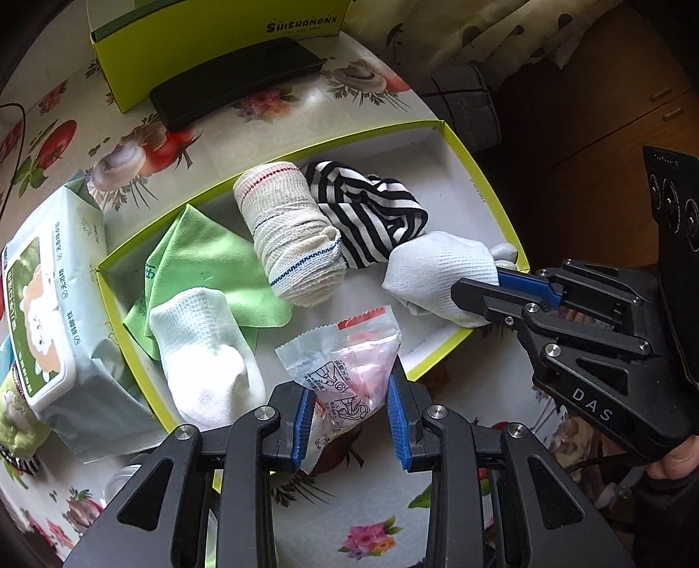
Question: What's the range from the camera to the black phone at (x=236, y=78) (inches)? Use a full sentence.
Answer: In camera coordinates, the black phone at (x=236, y=78) has a depth of 6.7 inches.

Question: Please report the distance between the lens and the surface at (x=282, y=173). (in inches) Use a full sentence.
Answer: The depth of the surface at (x=282, y=173) is 5.1 inches.

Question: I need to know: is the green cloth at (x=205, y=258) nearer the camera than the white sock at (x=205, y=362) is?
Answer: No.

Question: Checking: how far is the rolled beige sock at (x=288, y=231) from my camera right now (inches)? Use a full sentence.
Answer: The rolled beige sock at (x=288, y=231) has a depth from the camera of 4.9 inches.

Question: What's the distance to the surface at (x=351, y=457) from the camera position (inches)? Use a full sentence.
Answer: Along the camera's viewing axis, the surface at (x=351, y=457) is 6.6 inches out.

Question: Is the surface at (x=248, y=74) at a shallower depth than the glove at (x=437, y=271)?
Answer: No.

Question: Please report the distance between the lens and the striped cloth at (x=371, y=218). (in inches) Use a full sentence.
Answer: The z-distance from the camera to the striped cloth at (x=371, y=218) is 6.2 inches.

